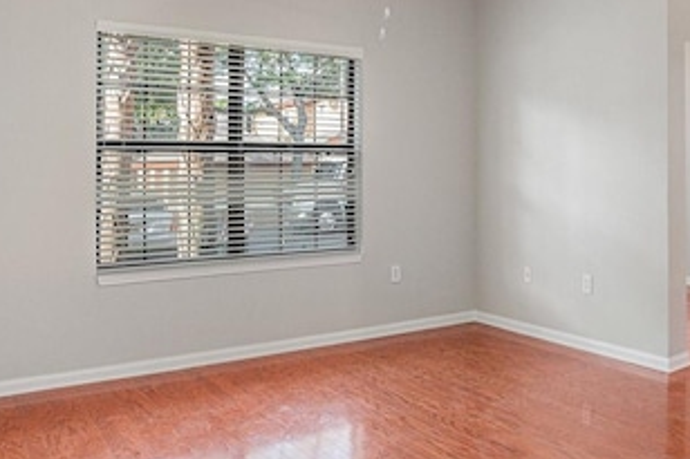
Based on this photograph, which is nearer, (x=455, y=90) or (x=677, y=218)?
(x=677, y=218)

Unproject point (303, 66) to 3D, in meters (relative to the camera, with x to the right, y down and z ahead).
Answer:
(-0.27, -1.14, 5.06)

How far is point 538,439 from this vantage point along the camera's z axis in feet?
10.9

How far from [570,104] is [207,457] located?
10.4ft

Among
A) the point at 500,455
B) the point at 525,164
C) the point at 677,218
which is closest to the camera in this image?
the point at 500,455

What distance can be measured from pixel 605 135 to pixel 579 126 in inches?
9.9

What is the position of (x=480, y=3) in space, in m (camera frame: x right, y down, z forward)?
(1.09, -1.82, 5.62)

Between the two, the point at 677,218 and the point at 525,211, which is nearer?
the point at 677,218

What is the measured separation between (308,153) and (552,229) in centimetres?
180

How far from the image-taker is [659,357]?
4.27 meters

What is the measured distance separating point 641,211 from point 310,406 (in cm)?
229

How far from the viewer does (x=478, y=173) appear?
5.74 meters

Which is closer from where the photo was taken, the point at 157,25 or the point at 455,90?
the point at 157,25

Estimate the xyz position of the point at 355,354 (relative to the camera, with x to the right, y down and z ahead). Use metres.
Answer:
(0.09, 0.82, 4.95)

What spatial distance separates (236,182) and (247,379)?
126 centimetres

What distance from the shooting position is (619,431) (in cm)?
336

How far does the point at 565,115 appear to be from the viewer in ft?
15.9

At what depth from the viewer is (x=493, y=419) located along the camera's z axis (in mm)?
3612

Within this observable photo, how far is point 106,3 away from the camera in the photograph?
441cm

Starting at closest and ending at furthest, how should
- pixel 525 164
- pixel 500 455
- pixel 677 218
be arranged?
pixel 500 455 → pixel 677 218 → pixel 525 164

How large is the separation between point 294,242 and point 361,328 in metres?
0.81

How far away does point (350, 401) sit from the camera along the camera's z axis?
3992 millimetres

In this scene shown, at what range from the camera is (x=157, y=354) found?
4.71 meters
